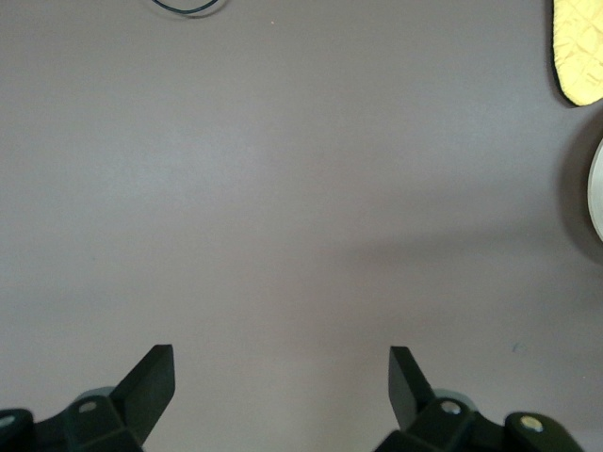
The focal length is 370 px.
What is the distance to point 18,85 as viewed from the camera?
583 mm

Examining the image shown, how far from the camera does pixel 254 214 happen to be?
61.1 cm

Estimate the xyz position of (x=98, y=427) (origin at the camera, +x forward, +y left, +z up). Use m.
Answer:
(0.095, 0.054, -0.052)

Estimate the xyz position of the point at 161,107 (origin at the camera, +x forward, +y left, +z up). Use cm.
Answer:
(58.7, 23.1, 19.8)

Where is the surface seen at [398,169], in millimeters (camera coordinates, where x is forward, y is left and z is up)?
(599, -153, 99)

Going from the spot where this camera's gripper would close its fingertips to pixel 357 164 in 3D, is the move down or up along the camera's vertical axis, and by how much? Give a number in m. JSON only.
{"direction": "up", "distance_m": 0.170}

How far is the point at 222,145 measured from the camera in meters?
0.595

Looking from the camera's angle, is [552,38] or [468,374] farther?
[468,374]

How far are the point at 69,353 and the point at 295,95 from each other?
1.978 ft

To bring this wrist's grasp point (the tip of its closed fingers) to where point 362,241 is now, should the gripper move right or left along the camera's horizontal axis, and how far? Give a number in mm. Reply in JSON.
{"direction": "right", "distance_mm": 108}

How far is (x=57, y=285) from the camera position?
632 mm

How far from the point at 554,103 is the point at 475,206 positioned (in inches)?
8.03

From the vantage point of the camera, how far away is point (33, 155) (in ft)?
1.966

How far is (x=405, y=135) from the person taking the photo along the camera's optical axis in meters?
0.591

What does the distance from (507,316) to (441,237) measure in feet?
0.617

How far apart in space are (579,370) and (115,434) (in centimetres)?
80.7

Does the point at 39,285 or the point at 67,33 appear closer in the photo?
the point at 67,33

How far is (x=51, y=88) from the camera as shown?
1.913 feet

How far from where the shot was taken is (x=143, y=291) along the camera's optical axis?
0.633 meters

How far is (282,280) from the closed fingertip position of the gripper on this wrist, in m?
0.465

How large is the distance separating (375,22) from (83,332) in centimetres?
72.1

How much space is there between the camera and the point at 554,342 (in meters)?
0.643

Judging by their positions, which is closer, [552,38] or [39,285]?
[552,38]

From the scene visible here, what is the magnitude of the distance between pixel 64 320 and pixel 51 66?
428 mm

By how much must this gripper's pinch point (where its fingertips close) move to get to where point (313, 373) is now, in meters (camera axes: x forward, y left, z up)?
(0.490, -0.026, -0.195)
